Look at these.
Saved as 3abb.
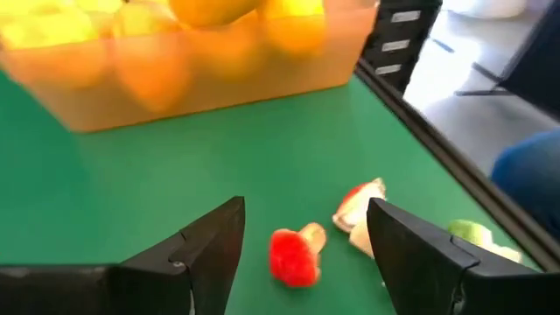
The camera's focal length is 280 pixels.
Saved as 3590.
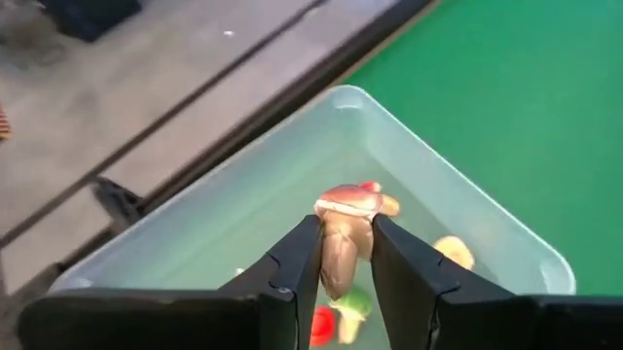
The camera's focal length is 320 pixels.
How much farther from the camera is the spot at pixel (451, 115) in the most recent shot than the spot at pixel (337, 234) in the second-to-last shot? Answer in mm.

122 mm

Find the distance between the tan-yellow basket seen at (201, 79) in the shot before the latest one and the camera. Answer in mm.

207 mm

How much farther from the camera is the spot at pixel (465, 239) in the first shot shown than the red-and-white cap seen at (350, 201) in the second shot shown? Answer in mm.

26 mm

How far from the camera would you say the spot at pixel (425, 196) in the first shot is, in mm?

174 mm

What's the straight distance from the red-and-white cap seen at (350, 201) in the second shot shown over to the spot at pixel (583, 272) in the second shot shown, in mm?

195 mm

